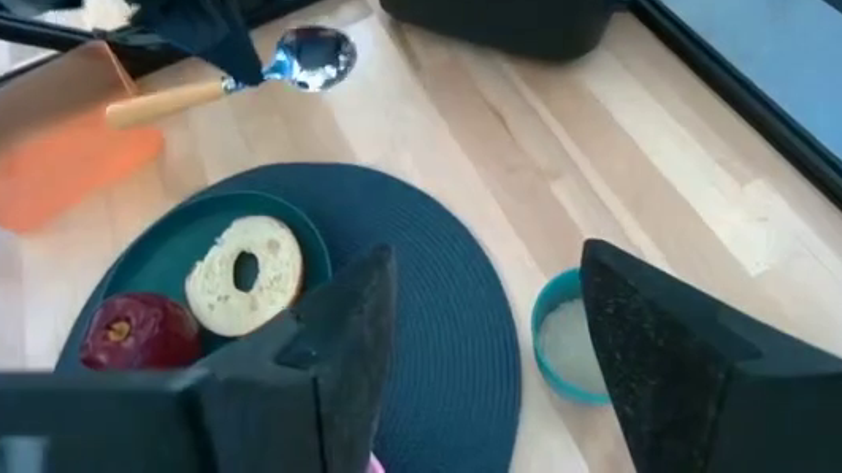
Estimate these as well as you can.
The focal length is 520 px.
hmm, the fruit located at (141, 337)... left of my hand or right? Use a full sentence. The side of the gripper that the fruit located at (141, 337) is on is the left.
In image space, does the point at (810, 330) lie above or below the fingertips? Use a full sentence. In the frame, the point at (810, 330) is below the fingertips.
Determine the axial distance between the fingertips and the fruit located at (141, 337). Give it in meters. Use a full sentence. Looking down the gripper's axis, the fingertips are behind the fruit located at (141, 337) by 0.200 m.
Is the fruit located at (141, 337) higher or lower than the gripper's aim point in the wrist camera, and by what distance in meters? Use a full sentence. To bring the jaws onto the fruit located at (141, 337) vertically in the wrist view, the gripper should travel 0.169 m down.
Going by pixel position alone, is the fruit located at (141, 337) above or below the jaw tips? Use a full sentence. The fruit located at (141, 337) appears below the jaw tips in the camera image.
